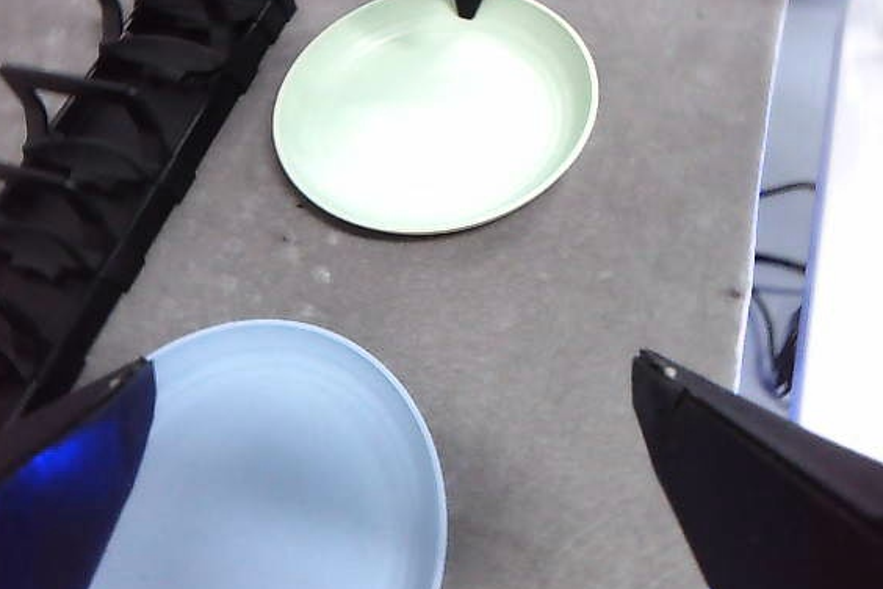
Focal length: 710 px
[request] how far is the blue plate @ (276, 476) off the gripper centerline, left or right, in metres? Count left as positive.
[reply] 0.059
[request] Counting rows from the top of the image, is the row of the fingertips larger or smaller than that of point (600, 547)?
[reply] smaller
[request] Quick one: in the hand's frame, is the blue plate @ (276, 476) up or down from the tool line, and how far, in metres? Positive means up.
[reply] -0.163
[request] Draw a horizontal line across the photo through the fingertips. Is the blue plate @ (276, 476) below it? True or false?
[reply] true
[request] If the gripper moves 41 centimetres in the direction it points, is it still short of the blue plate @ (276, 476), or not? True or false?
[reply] false
